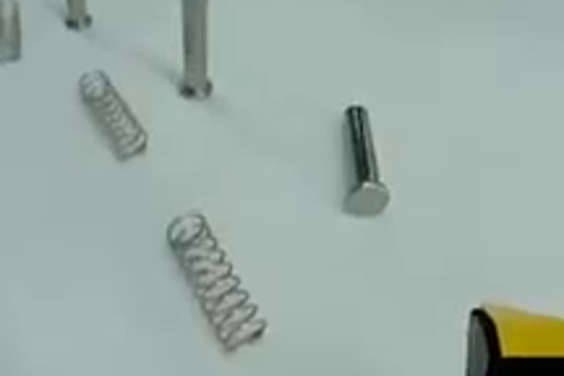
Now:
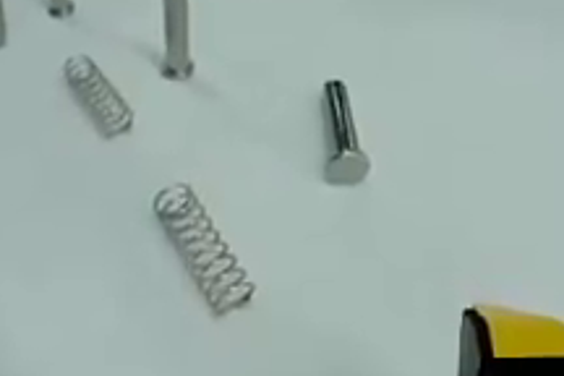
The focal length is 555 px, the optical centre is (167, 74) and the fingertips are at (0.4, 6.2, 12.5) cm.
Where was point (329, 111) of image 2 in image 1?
[349, 138]
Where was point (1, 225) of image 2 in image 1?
[10, 244]
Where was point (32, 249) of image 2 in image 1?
[41, 271]
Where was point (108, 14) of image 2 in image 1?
[126, 27]
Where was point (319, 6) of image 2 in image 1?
[343, 23]
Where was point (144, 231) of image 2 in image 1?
[156, 259]
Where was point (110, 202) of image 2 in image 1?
[123, 226]
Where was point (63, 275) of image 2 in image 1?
[72, 300]
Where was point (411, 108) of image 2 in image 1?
[433, 133]
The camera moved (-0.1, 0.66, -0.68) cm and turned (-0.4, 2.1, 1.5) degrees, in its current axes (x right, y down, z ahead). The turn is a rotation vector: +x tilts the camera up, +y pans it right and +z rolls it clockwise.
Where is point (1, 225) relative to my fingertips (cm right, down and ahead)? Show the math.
Match in image 1: (10, 244)
Lens distortion: too large to triangulate
Depth by eye ≈ 20.3 cm
Right of the camera ≈ -6.5 cm
Down from the camera ≈ 5.9 cm
From the fingertips = (right, down, depth) - fingertips = (-6.5, 5.9, 20.3) - (0.4, 6.2, 12.5) = (-6.9, -0.3, 7.8) cm
Would closing now pinch that exact spot? no
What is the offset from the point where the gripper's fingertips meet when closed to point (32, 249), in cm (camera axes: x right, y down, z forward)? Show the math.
Match in image 1: (41, 271)
Lens distortion: too large to triangulate
Depth by eye ≈ 19.4 cm
Right of the camera ≈ -5.0 cm
Down from the camera ≈ 6.5 cm
From the fingertips = (right, down, depth) - fingertips = (-5.0, 6.5, 19.4) - (0.4, 6.2, 12.5) = (-5.4, 0.3, 6.9) cm
Would closing now pinch that exact spot? no
